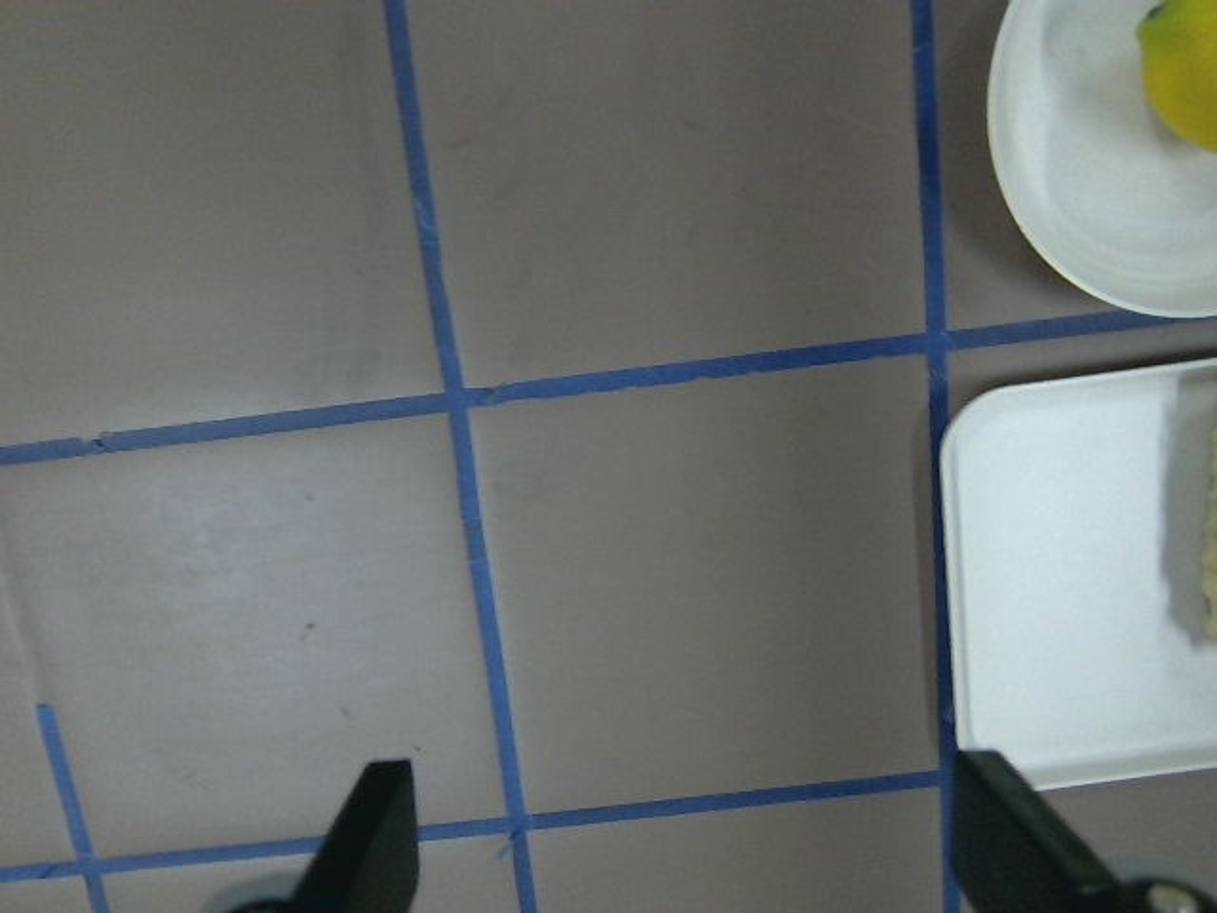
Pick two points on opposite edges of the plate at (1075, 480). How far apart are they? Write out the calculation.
Physical size ~ 22.1 cm
Opposite edges: (1079, 379), (1079, 782)
Size in the image = 782 - 379 = 403 px
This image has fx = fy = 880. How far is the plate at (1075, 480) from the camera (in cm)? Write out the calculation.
Distance = focal length * physical size / size in the image = 880 * 22.1 / 403 = 48.3 cm
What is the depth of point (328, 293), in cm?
43.1
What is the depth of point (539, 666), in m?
0.473
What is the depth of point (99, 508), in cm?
45.4
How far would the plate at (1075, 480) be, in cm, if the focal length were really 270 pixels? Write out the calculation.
Distance = focal length * physical size / size in the image = 270 * 22.1 / 403 = 14.8 cm
